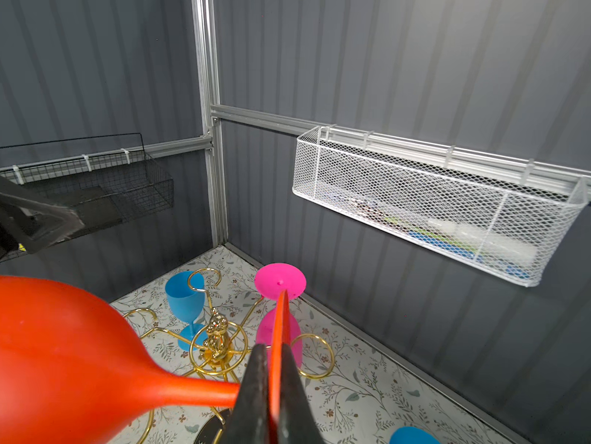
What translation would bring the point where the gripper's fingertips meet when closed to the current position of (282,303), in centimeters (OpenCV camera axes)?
(0.5, -1.9, 0.1)

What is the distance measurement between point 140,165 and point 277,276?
0.543m

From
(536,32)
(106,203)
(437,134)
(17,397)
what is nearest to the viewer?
(17,397)

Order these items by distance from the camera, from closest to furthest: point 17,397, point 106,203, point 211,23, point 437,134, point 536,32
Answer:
point 17,397 < point 536,32 < point 437,134 < point 106,203 < point 211,23

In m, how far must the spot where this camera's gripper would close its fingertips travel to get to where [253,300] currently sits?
0.673

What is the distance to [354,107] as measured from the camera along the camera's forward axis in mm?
521

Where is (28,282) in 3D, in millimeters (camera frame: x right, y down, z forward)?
(-120, 26, 101)

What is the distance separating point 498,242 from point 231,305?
24.15 inches

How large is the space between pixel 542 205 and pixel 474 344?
34.7 cm

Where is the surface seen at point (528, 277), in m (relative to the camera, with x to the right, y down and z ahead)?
(0.285, 0.063, 0.337)

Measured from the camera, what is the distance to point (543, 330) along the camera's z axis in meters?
0.461

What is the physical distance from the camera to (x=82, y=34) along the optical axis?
0.486 metres

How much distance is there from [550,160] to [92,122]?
87.3 cm

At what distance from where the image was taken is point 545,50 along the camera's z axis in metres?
0.349

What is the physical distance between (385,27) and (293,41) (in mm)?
206

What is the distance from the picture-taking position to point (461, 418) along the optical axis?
0.536 m

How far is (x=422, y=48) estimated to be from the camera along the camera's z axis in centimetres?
42.1

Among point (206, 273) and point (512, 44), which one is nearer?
point (512, 44)

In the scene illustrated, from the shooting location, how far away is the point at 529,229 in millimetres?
322

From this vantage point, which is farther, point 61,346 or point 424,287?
point 424,287

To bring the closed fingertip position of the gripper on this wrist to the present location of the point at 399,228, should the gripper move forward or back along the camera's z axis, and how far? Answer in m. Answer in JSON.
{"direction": "forward", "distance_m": 0.324}

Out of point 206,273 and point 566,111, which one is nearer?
point 566,111

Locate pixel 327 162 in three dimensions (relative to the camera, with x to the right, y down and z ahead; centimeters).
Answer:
(5.3, -9.9, 45.1)

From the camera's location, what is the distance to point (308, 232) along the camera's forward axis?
0.718 metres

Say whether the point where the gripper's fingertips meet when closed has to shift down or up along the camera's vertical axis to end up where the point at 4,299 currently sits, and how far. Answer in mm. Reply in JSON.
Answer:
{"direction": "up", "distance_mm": 19}

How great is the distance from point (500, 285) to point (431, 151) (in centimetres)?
25.3

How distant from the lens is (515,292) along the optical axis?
46.6 cm
